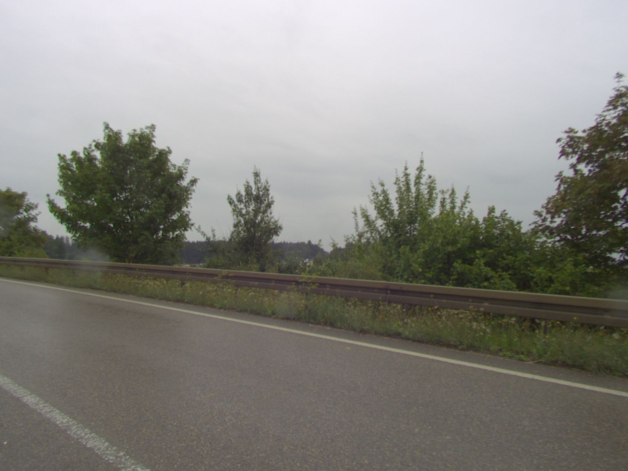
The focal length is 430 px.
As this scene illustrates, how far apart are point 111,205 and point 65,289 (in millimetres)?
5566

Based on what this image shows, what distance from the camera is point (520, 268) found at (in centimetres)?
831

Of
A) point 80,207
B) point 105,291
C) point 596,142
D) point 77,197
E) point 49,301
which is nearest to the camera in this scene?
point 596,142

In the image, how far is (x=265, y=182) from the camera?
16.2 meters

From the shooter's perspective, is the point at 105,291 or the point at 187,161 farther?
the point at 187,161

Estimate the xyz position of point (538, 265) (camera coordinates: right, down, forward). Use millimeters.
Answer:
(4129, 525, 8223)

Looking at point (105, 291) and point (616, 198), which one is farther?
point (105, 291)

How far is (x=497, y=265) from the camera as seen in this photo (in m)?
9.18

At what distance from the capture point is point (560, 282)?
7901 millimetres

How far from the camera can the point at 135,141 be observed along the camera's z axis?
17.6 meters

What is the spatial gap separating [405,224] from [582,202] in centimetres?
417

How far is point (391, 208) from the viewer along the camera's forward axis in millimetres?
12356

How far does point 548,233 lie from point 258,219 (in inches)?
400

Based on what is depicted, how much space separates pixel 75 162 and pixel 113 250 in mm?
3848

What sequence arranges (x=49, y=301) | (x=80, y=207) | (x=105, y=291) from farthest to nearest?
(x=80, y=207) > (x=105, y=291) > (x=49, y=301)

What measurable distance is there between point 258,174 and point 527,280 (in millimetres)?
10533

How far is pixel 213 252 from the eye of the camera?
18.6 meters

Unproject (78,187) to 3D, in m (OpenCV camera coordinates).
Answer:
(-9.62, -1.91, 17.09)

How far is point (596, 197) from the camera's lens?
7931mm

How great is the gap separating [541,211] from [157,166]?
14688 millimetres

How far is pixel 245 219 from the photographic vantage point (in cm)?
1601

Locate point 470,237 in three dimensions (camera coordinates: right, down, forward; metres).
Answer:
(3.26, 0.03, 9.25)

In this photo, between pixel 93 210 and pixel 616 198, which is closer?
pixel 616 198
